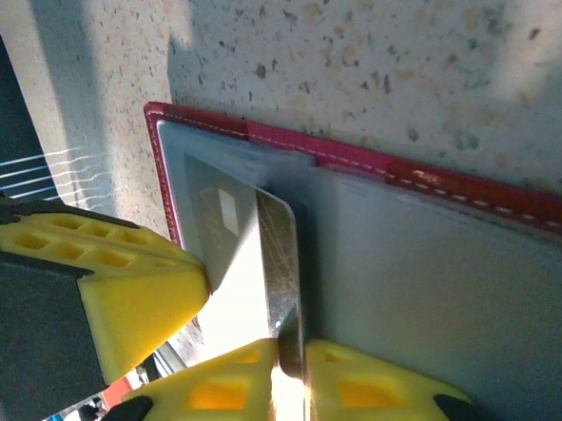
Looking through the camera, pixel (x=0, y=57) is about 54.3 centimeters away.
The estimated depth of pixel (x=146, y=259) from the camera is 11.8 centimeters.
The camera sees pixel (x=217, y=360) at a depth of 7.6 centimeters.
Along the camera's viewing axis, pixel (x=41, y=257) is 10.3 centimeters out.
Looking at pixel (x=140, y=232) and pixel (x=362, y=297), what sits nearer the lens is pixel (x=362, y=297).
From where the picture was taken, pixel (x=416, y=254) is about 6.2 centimeters away.
